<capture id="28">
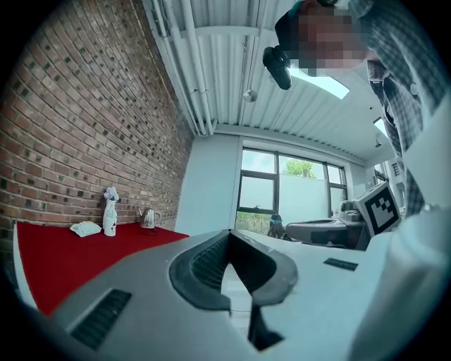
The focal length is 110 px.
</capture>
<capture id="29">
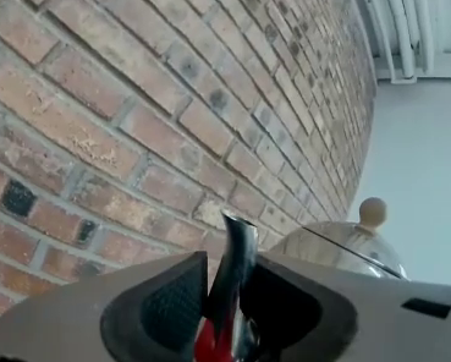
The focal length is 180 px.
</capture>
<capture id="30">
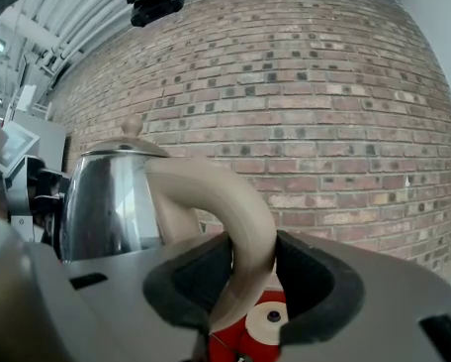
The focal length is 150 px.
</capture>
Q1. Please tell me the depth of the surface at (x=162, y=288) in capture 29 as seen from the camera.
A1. 0.07 meters

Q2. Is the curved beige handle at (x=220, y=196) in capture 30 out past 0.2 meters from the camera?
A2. no

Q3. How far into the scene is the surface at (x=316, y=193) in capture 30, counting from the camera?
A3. 0.43 meters

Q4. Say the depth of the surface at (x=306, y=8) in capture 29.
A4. 0.41 meters

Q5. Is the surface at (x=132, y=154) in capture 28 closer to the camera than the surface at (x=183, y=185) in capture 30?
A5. no

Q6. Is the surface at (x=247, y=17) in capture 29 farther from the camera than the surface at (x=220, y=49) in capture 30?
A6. no

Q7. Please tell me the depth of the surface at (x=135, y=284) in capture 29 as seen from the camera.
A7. 0.07 meters

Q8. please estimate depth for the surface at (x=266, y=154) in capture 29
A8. 0.41 meters

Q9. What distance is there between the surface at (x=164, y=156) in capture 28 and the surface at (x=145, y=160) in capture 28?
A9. 0.38 meters

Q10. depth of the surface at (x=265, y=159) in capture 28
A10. 2.53 meters

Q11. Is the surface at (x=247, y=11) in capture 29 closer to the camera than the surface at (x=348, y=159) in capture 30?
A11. yes

